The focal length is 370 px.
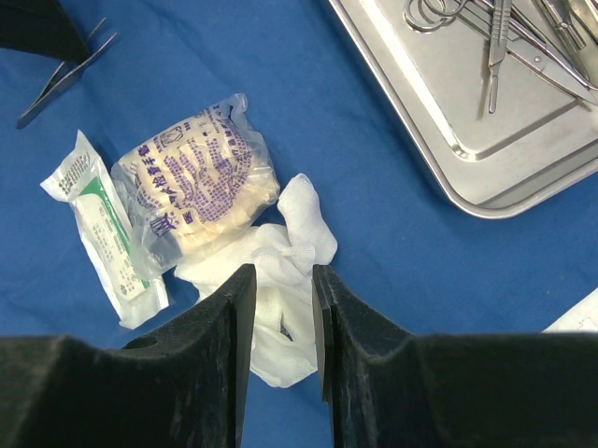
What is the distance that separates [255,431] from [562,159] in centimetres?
26.7

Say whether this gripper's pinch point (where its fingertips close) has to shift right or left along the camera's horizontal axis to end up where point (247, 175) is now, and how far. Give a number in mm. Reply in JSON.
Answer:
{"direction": "left", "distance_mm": 24}

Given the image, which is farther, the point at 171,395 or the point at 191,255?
the point at 191,255

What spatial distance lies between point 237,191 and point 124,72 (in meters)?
0.130

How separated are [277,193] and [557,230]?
17.6cm

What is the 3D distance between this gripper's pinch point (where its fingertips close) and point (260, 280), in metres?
0.041

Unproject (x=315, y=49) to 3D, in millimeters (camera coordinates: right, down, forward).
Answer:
(10, -116, 242)

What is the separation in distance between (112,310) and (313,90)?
7.97 inches

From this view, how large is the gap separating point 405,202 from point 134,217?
0.556ft

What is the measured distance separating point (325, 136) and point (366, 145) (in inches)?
1.07

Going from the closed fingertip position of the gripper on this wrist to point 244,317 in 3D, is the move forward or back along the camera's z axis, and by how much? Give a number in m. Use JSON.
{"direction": "back", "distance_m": 0.034}

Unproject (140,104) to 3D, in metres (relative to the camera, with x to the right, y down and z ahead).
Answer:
(-0.110, -0.084, 0.252)

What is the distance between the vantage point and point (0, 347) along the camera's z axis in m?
0.033

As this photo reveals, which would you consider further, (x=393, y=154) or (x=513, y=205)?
(x=393, y=154)

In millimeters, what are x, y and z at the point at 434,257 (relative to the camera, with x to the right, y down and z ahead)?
(85, 20, 233)

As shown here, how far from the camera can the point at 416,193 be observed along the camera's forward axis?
0.235 meters

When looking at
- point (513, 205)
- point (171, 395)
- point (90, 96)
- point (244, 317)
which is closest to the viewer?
point (171, 395)

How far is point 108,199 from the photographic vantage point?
23.2 centimetres

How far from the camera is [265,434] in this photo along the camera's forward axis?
24.2cm

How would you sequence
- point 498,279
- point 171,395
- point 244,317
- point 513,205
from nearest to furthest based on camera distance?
point 171,395
point 244,317
point 513,205
point 498,279

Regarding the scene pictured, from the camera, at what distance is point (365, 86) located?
0.239 metres

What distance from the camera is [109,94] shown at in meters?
0.254

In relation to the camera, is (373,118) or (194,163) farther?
(373,118)

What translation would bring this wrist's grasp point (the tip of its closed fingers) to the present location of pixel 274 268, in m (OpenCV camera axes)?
(-0.006, 0.003, 0.035)

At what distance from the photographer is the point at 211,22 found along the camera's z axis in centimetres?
24.8

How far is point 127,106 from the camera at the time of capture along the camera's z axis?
0.253 meters

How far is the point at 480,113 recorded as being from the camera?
0.236 m
